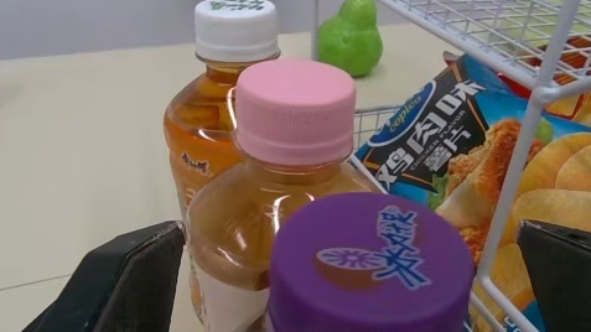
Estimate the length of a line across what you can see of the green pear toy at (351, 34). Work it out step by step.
Physical span ≈ 6.5 cm
Edge pixels: (317, 34), (379, 34)
Span in pixels = 379 - 317 = 62 px
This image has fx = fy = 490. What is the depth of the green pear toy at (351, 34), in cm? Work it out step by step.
Depth = focal length × physical span / span in pixels = 490 × 6.5 / 62 = 51.4 cm
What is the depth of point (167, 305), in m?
0.090
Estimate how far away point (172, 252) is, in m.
0.094
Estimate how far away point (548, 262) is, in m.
0.090
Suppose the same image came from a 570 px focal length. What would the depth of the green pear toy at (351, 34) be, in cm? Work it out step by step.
Depth = focal length × physical span / span in pixels = 570 × 6.5 / 62 = 59.8 cm
